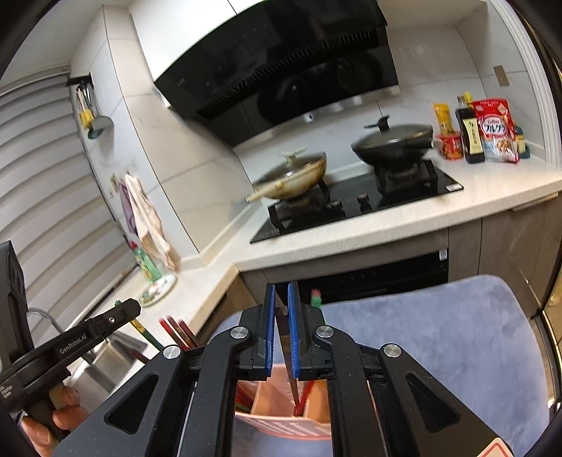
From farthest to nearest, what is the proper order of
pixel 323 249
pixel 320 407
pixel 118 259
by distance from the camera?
1. pixel 118 259
2. pixel 323 249
3. pixel 320 407

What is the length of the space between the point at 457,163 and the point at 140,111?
48.95 inches

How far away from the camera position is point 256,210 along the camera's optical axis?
117.1 cm

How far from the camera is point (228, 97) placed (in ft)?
2.501

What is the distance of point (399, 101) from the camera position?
2.476 feet

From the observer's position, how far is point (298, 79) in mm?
718

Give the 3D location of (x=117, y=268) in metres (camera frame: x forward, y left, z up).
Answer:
(0.827, 0.797, -0.153)

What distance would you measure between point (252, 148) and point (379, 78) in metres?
0.735

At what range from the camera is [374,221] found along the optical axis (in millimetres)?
554

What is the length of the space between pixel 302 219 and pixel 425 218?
42.8 cm

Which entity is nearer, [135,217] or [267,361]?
[267,361]

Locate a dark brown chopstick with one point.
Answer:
[283,330]

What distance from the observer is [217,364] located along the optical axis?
59 millimetres

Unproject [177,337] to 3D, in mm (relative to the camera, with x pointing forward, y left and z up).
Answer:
(216, 124, -120)

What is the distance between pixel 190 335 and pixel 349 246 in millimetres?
448

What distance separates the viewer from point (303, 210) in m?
0.819

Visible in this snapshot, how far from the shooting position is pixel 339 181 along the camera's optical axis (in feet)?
3.265

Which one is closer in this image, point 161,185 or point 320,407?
point 320,407
